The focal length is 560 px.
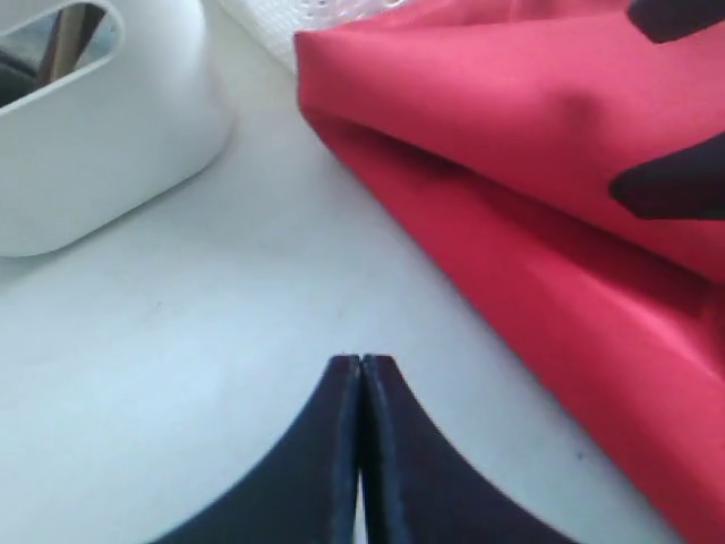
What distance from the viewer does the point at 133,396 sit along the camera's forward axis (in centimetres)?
24.2

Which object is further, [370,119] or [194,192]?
[194,192]

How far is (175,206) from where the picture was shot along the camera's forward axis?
291mm

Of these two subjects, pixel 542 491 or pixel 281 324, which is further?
pixel 281 324

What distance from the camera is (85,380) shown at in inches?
9.71

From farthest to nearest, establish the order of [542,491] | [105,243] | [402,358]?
[105,243] > [402,358] > [542,491]

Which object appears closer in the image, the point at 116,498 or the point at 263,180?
the point at 116,498

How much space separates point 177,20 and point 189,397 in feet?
0.515

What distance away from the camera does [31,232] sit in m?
0.260

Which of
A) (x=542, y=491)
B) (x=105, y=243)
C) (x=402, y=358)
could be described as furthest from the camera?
(x=105, y=243)

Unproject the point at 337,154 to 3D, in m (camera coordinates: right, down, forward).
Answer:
(-0.012, -0.047, 0.285)

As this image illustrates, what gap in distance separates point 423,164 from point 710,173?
0.439 ft

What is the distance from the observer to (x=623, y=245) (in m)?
0.228

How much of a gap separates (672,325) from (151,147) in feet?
0.758

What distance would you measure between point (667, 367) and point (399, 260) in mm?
118

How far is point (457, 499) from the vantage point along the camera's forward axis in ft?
0.221

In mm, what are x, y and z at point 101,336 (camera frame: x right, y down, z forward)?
(-119, 41, 257)

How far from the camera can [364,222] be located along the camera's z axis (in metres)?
0.277

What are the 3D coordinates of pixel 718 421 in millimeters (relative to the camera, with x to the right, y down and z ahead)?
(116, 56, 182)

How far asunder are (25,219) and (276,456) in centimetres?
22.5

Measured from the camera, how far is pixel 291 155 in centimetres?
30.2

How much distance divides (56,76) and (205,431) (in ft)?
0.499

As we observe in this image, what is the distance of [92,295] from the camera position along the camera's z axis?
26.8 centimetres
